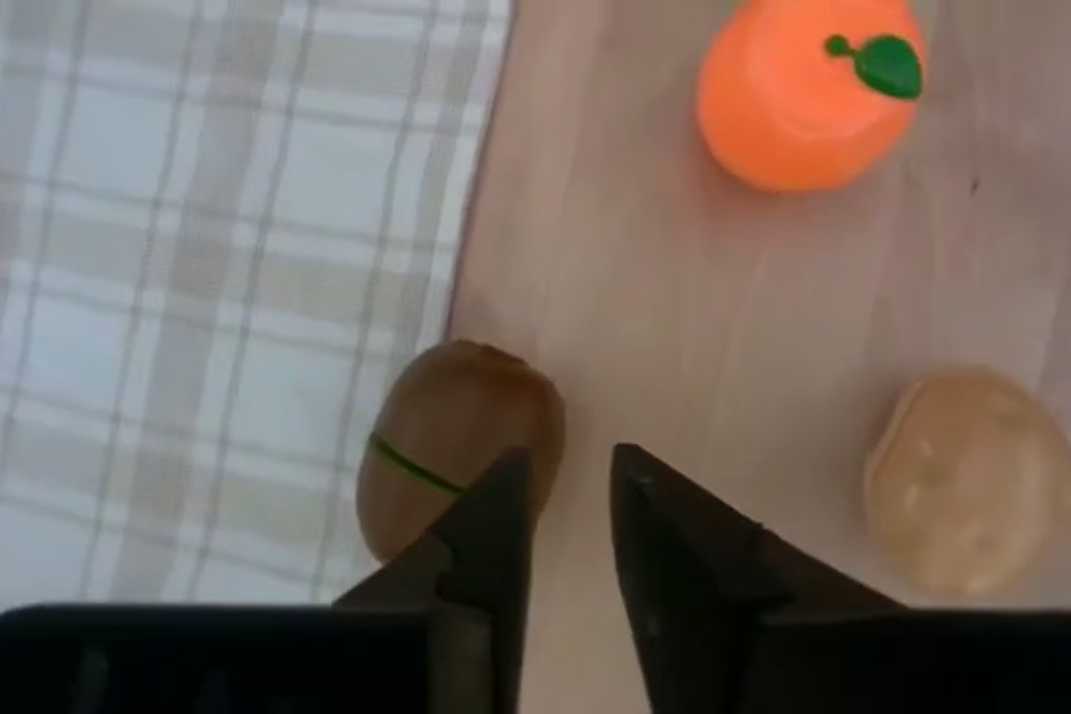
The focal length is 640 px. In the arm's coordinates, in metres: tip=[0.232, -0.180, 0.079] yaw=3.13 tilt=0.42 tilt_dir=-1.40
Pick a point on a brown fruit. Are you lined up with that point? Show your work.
Brown fruit: pixel (475, 405)
Spot straight below the gripper: (553, 454)
Error right in the picture ≈ -0.019 m
Error up in the picture ≈ 0.012 m
Picture right, in the arm's axes = (cos(yaw), sin(yaw)) = (cos(3.13), sin(3.13)) = (-1.000, 0.012)
Picture up, in the arm's axes = (-sin(yaw), cos(yaw)) = (-0.012, -1.000)
Move = error right × picture right + error up × picture up = -0.019 × (-1.000, 0.012) + 0.012 × (-0.012, -1.000) = (0.019, -0.012) m
New position = tip + move = (0.232, -0.180) + (0.019, -0.012) = (0.251, -0.192) m
Distance to move = √(0.019² + (-0.012)²) = 0.022 m
Lined up (within 0.02 m)? 0.022 ≥ 0.02, so no
